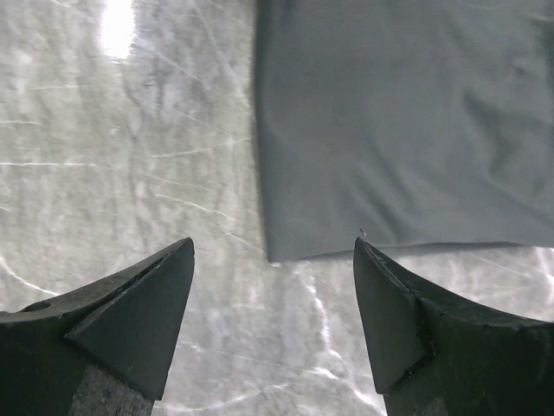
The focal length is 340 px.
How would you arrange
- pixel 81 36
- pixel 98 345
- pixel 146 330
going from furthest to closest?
pixel 81 36
pixel 146 330
pixel 98 345

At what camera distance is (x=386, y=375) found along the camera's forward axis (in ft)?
0.328

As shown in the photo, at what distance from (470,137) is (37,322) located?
25.6cm

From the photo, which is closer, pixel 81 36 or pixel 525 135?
pixel 81 36

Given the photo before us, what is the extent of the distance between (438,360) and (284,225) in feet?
0.524

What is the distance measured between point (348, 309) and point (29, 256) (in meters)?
0.204

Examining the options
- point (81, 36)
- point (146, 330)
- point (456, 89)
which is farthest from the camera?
point (456, 89)

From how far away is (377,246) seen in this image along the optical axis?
0.236m

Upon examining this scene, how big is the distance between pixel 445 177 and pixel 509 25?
0.109m

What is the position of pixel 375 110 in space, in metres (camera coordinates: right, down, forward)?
(0.059, -0.062, 0.220)

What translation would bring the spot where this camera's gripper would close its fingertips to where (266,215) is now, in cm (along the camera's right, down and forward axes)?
(-0.6, -1.3, 6.9)

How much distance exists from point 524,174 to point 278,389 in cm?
23.7

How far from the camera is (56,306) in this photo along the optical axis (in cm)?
7.7

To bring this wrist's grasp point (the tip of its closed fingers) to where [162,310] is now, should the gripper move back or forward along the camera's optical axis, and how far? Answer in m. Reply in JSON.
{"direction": "back", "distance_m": 0.037}

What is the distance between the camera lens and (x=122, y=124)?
195 mm

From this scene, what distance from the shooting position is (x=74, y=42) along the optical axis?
0.606 ft

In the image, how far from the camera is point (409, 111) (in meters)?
0.224

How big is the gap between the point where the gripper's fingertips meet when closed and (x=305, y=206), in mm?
78

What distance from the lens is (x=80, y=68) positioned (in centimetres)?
18.7

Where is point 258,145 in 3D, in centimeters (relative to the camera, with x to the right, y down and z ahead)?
(-1.6, -3.8, 21.1)

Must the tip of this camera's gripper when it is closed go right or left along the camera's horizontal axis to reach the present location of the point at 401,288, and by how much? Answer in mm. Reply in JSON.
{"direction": "right", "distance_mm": 37}

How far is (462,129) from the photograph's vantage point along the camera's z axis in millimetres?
233

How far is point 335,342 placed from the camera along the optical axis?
0.796 feet

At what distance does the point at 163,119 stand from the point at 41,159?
0.233ft

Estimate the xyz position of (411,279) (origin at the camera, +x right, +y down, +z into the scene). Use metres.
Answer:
(0.037, 0.021, 0.098)

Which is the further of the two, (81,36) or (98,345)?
(81,36)

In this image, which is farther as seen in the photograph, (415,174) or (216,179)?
(415,174)
